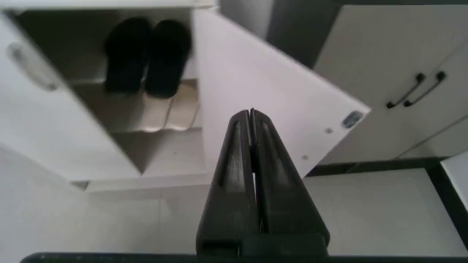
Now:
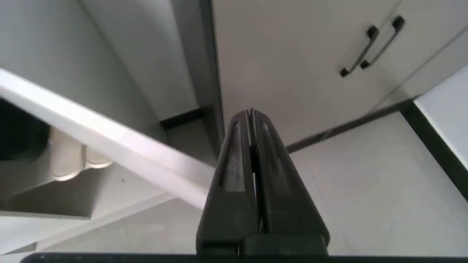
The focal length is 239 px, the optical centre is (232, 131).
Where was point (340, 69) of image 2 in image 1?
[387, 100]
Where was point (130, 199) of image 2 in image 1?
[177, 170]
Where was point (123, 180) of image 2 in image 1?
[175, 153]
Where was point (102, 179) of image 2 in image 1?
[159, 147]
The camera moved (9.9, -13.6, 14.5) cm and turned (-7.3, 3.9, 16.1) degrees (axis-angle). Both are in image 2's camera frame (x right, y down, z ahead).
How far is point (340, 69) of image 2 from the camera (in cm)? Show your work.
Same point in image 1: (387, 100)
Lens distortion: small
With the camera's turn undone = (387, 100) rotated by (7.3, -3.9, -16.1) degrees = (351, 31)
Shift in y = 31 - 69 = -38 px
Pixels from centre = 31 - 131 = -100 px
Depth = (focal length * move down - pixels from centre * move ahead) / shift = (239 * (-13.6) - (-100) * 14.5) / (-38) = (-3250.4 - (-1450)) / (-38) = -1800.4 / (-38) = 47.4 cm
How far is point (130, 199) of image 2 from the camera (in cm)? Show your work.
Same point in image 1: (177, 170)
Lens distortion: small
With the camera's turn undone = (177, 170) rotated by (7.3, -3.9, -16.1) degrees = (170, 156)
Shift in y = 156 - 199 = -43 px
Pixels from centre = 156 - 131 = 25 px
Depth = (focal length * move down - pixels from centre * move ahead) / shift = (239 * (-13.6) - 25 * 14.5) / (-43) = (-3250.4 - 362.5) / (-43) = -3612.9 / (-43) = 84.0 cm
